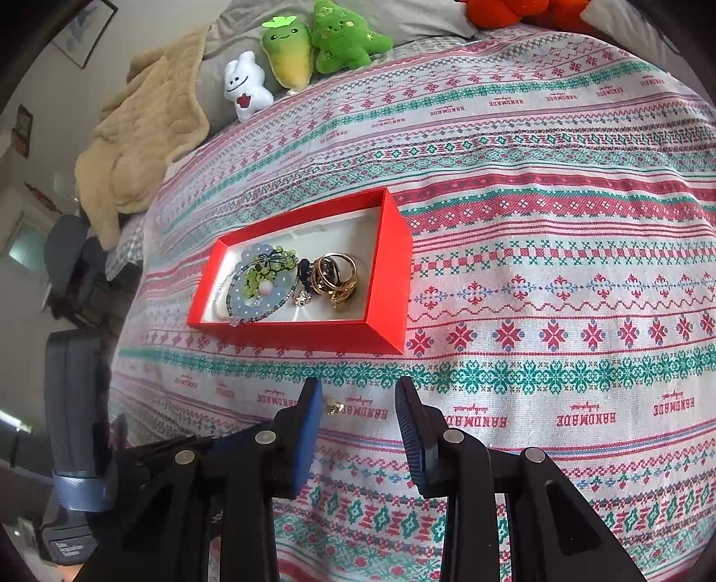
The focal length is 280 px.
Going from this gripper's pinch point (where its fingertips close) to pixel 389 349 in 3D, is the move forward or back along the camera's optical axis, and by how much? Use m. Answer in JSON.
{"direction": "forward", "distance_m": 0.038}

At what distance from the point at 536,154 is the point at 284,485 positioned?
0.916 feet

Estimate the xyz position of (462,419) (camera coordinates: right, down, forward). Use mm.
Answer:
(57, 58, 139)

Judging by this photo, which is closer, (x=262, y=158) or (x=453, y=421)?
(x=453, y=421)

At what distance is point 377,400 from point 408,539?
0.294 ft

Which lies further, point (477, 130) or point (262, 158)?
point (262, 158)

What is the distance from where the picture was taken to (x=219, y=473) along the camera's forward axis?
62 millimetres

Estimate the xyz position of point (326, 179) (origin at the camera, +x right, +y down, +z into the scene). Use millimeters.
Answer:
(-33, -137, 254)

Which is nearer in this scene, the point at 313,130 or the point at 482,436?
the point at 482,436

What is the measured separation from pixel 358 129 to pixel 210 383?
331 millimetres

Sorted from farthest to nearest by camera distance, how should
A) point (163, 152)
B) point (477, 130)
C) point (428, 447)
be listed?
point (163, 152) > point (477, 130) > point (428, 447)

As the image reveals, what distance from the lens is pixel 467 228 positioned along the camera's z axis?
0.19m

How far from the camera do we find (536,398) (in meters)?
0.13

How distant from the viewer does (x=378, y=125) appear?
271 millimetres

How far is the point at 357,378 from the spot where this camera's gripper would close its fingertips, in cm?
4.6

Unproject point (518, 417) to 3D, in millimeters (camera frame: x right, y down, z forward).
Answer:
(87, 57, 126)

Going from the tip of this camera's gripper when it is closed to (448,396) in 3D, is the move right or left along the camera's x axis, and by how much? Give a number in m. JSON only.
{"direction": "right", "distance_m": 0.048}

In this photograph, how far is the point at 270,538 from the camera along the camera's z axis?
45mm

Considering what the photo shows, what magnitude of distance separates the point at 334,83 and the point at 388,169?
0.24 m

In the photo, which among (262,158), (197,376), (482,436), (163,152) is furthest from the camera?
(163,152)

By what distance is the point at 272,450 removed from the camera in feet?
0.24

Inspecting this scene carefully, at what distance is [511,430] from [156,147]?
1091 mm

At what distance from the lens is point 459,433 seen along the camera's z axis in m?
0.08

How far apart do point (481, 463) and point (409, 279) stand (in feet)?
0.47

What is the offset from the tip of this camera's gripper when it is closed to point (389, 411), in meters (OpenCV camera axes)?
(0.016, 0.021, 0.028)

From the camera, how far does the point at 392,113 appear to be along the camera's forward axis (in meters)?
0.27

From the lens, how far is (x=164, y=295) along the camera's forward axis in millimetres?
347
